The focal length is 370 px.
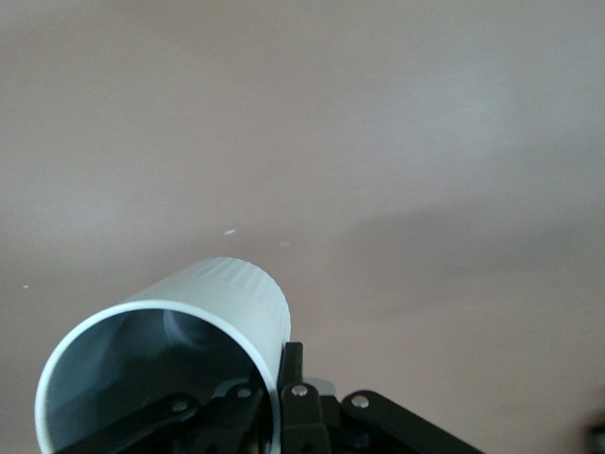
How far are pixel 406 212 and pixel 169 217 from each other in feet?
0.824

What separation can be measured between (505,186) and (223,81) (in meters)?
0.309

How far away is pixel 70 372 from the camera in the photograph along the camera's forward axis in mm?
138

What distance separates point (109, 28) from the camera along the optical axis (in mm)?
371

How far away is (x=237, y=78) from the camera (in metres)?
0.373

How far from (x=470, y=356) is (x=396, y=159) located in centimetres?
22.9

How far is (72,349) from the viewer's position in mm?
135

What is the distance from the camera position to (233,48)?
0.370 m

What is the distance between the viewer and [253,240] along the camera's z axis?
393 mm

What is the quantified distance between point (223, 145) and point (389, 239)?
20.1cm

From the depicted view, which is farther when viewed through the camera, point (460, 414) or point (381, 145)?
point (460, 414)

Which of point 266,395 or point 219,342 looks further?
point 219,342

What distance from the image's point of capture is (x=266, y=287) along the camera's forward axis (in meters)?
0.197

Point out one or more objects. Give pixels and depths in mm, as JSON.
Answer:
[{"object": "cup", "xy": [228, 303], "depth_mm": 148}]

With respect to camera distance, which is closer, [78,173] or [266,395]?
[266,395]

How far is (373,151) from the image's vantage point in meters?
0.377

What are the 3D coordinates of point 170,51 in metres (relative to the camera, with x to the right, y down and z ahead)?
(-0.137, -0.181, 0.372)

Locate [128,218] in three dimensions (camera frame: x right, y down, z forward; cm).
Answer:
(-19.1, -1.0, 39.4)
